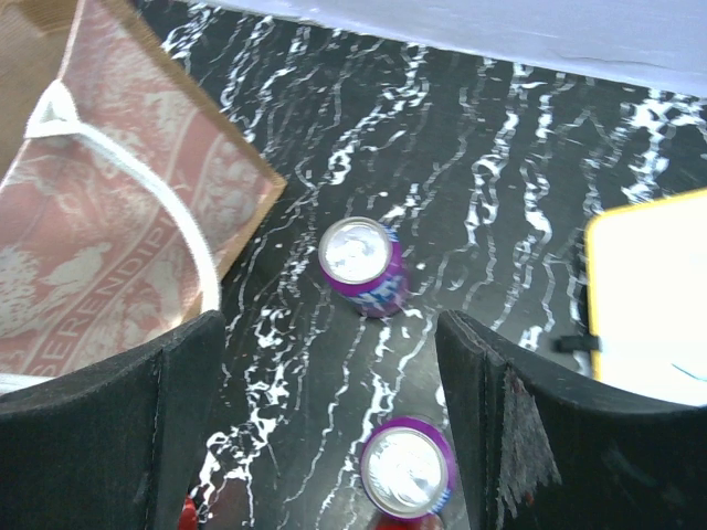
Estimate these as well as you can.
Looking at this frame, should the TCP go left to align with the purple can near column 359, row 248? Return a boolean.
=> false
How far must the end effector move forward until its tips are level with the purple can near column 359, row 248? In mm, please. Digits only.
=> 141
